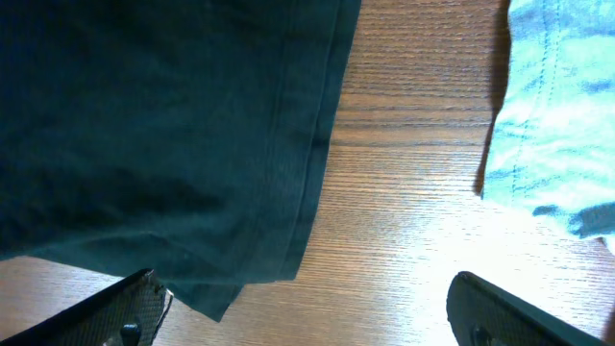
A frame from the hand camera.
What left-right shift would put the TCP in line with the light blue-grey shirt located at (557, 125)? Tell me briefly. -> Something like 5.0 inches right.
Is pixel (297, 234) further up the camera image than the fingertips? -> Yes.
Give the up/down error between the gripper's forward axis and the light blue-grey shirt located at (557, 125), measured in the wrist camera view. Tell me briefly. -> About 1.1 inches up.
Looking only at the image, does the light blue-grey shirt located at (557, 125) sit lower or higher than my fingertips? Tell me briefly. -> The light blue-grey shirt located at (557, 125) is higher in the image.
